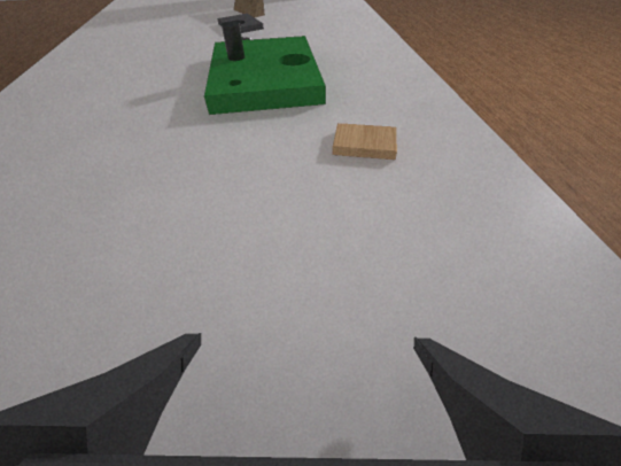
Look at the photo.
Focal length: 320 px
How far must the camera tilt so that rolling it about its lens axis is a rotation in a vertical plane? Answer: Approximately 49 degrees.
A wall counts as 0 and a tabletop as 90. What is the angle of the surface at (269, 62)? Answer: Approximately 90 degrees.
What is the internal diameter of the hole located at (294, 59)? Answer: Approximately 0.036 meters.
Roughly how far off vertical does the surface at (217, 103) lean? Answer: Approximately 0 degrees.
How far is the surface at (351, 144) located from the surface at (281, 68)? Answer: Approximately 0.146 meters.
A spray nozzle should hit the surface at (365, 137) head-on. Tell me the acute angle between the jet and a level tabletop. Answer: Approximately 90 degrees.
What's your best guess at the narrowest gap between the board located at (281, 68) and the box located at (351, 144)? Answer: Approximately 0.052 meters.
